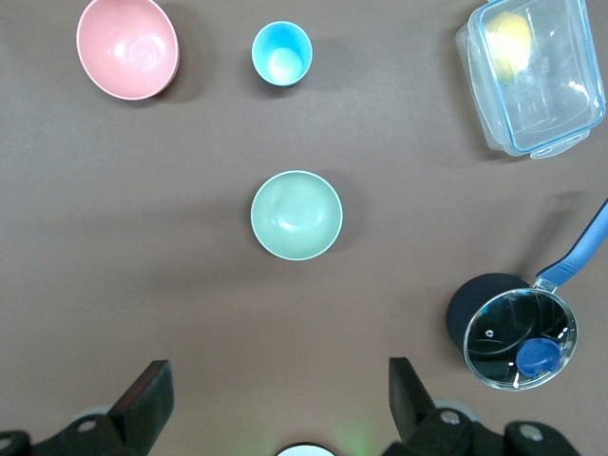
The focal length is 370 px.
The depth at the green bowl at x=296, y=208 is 22.8 inches.
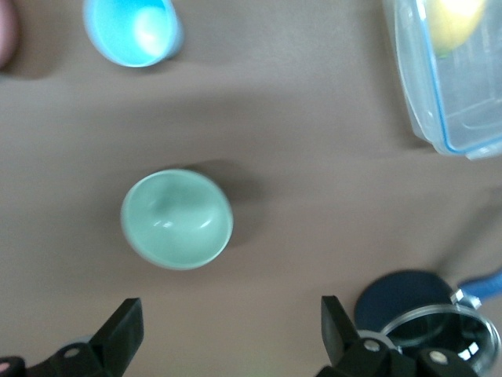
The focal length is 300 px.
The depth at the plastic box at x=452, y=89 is 13.9 inches.
